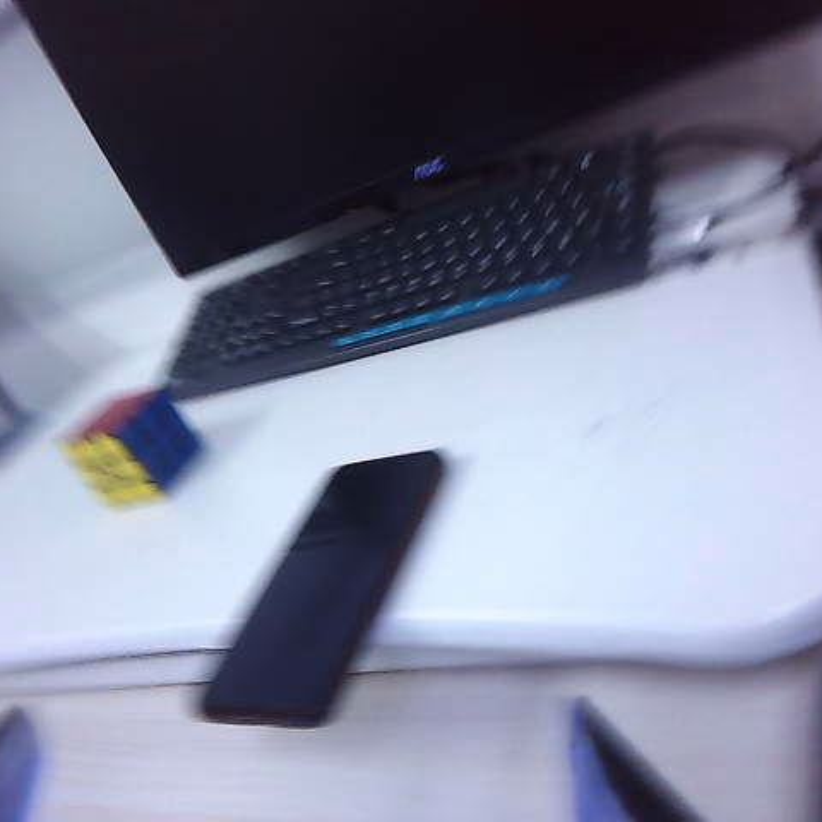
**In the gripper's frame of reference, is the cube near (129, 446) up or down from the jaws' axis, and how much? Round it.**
down 8 inches

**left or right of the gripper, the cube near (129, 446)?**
left

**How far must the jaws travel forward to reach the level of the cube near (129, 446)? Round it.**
14 inches

